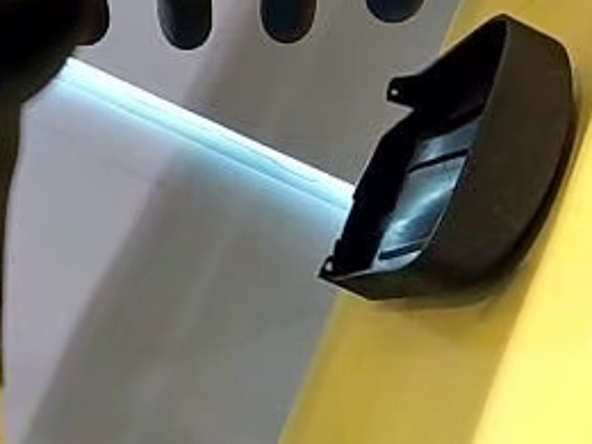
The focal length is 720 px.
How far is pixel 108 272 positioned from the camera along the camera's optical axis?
83.6 cm

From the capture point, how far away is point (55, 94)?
851 millimetres

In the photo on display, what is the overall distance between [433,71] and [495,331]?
162mm

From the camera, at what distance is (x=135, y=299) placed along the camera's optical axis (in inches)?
32.91

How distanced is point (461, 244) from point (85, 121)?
2.155 ft

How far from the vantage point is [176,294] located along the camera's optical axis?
2.765ft

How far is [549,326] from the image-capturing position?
259 mm

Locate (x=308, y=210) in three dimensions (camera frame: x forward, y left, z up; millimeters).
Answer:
(876, -15, 15)

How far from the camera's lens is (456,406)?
0.301 metres

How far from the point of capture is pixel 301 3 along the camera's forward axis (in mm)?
181

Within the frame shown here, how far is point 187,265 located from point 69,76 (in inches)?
10.75

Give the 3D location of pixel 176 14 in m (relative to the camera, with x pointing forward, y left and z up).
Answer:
(0.180, 0.031, 0.054)

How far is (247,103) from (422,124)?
0.455 metres

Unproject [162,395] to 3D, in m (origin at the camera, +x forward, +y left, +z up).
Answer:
(0.827, 0.151, -0.193)

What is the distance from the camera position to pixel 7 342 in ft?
2.660

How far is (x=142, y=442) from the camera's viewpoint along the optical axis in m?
0.817
